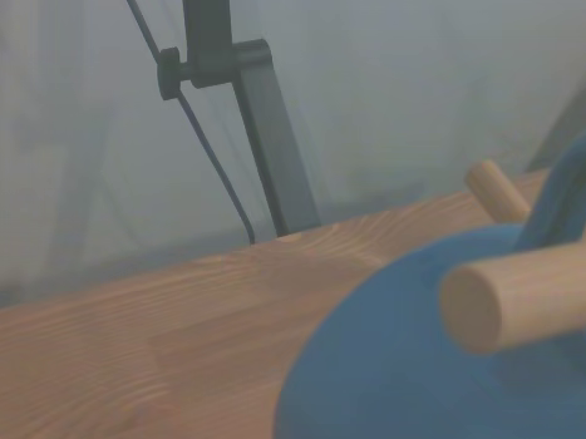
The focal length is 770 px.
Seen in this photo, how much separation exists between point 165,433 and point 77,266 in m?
0.488

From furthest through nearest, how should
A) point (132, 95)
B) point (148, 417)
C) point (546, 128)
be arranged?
point (546, 128), point (132, 95), point (148, 417)

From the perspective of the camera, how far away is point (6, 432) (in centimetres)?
31.2

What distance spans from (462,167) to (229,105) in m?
0.334

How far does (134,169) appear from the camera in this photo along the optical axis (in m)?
0.725

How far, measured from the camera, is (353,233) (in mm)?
428

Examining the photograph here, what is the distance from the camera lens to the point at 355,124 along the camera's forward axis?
80.8 centimetres

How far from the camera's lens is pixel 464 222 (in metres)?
0.447

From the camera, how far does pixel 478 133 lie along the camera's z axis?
35.65 inches

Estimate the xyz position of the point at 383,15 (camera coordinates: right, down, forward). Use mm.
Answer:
(85, -192, 725)

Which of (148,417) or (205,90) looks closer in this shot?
(148,417)

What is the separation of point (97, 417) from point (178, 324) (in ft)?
0.198

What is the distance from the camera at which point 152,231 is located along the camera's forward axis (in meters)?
0.791

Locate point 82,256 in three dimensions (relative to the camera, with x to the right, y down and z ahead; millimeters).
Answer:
(-212, 37, 771)

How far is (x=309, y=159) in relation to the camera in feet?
2.671

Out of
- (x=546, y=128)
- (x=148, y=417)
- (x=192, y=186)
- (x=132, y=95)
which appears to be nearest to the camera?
(x=148, y=417)

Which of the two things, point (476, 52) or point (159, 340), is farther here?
point (476, 52)

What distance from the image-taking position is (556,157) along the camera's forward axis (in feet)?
3.285

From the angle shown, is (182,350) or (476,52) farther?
(476,52)

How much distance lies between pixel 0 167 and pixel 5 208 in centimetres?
4.9

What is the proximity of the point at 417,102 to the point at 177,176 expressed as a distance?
0.880 feet

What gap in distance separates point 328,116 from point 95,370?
0.490 metres

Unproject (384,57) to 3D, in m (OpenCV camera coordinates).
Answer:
(0.090, -0.161, 0.761)
